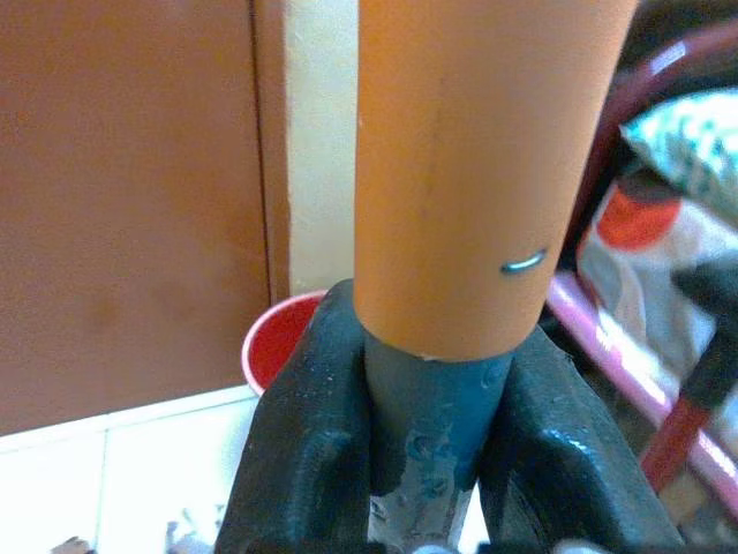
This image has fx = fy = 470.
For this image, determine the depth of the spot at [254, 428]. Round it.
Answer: 6 centimeters from the camera.
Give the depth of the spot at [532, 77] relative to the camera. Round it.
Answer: About 5 centimeters.
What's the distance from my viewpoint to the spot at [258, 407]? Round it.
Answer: 6 centimeters or so.
